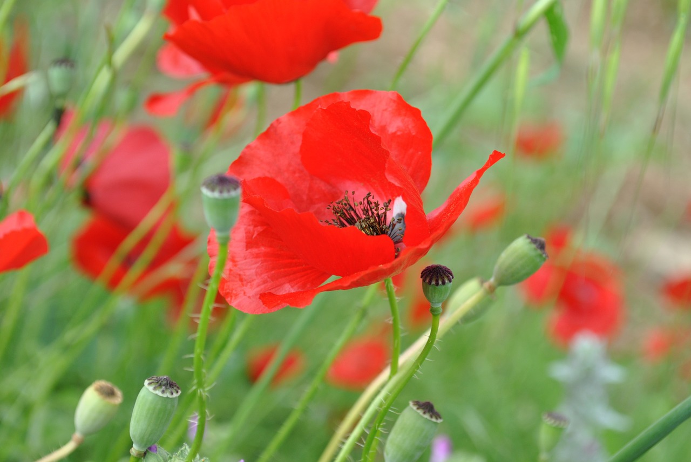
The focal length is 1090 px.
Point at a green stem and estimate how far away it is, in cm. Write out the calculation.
Pixel: (202, 343)
Endpoints: (190, 461), (217, 237)
Size in pixels = sqrt((217 - 190)^2 + (461 - 237)^2) = 226 px
Actual size: about 4.3 cm
Distance from the camera = focal length * actual size / size in pixels = 1090 * 4.3 / 226 = 20.7 cm
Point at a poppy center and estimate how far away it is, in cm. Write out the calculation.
Pixel: (369, 215)
Endpoints: (326, 206), (405, 223)
Size in pixels = sqrt((405 - 326)^2 + (223 - 206)^2) = 81 px
Actual size: about 2.1 cm
Distance from the camera = focal length * actual size / size in pixels = 1090 * 2.1 / 81 = 28.3 cm
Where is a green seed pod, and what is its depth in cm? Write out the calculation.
Pixel: (153, 412)
Endpoints: (135, 456), (167, 375)
Size in pixels = sqrt((167 - 135)^2 + (456 - 375)^2) = 87 px
Actual size: about 1.7 cm
Distance from the camera = focal length * actual size / size in pixels = 1090 * 1.7 / 87 = 21.3 cm
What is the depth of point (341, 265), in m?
0.235
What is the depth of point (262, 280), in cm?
24.7
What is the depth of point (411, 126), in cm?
25.2
